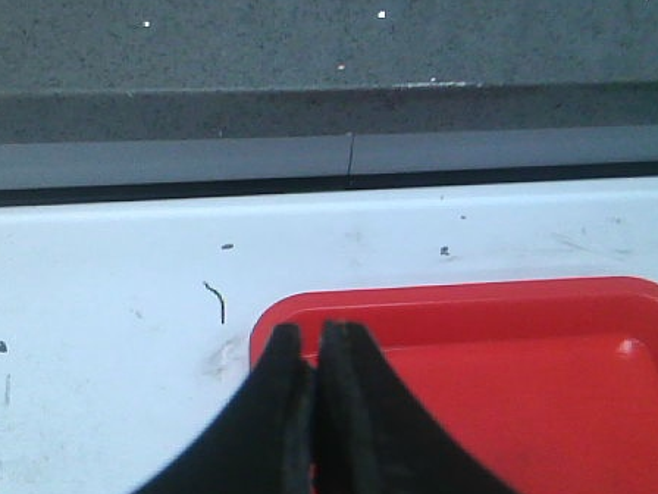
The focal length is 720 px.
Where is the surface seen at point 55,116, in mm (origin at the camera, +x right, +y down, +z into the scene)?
(-169, -80, 442)

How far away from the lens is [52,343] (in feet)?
1.399

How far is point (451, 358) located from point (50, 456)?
227mm

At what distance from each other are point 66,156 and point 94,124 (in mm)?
42

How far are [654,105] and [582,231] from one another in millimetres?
97

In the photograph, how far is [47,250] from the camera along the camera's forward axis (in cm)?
47.2

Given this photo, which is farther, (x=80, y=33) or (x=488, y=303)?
(x=80, y=33)

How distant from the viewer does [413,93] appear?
457mm

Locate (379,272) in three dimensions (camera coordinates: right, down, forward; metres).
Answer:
(0.033, 0.017, 0.474)

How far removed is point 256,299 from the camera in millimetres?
455

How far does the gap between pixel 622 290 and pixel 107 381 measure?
303 millimetres

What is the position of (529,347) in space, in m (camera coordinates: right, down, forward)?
(0.120, 0.060, 0.438)

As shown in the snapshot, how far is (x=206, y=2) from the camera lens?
1.657 ft

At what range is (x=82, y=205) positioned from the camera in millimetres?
500

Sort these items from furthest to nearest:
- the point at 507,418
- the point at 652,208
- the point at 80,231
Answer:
the point at 652,208
the point at 80,231
the point at 507,418

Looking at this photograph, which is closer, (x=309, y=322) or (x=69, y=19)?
(x=309, y=322)

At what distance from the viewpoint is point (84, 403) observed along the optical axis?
0.402 metres

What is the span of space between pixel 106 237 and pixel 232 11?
0.179 metres

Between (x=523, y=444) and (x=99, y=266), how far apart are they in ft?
0.912

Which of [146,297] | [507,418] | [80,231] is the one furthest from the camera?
[80,231]

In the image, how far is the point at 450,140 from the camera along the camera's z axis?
1.662 feet

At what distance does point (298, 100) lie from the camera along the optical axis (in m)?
0.451

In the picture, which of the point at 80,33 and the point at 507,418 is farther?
the point at 80,33
